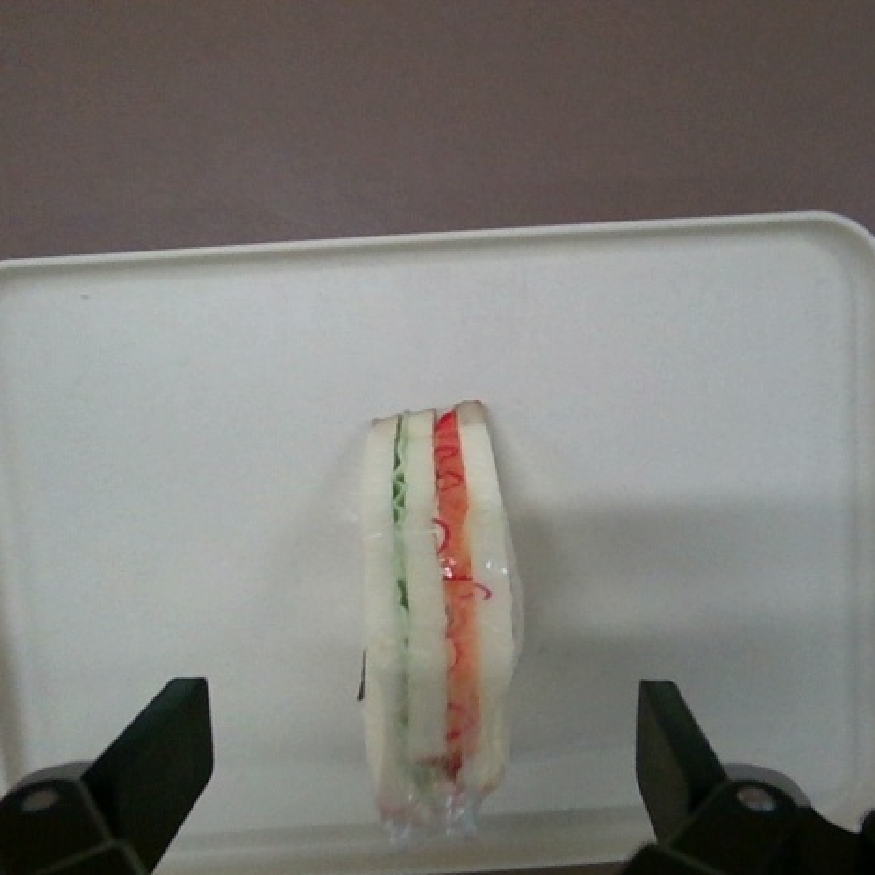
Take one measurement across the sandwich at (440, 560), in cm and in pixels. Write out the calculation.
Actual size ≈ 15.1 cm
Opposite edges: (439, 412), (442, 823)
Size in pixels = √((442 - 439)² + (823 - 412)²) = 411 px
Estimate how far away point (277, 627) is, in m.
0.307
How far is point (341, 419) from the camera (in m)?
0.298
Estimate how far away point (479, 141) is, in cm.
28.9
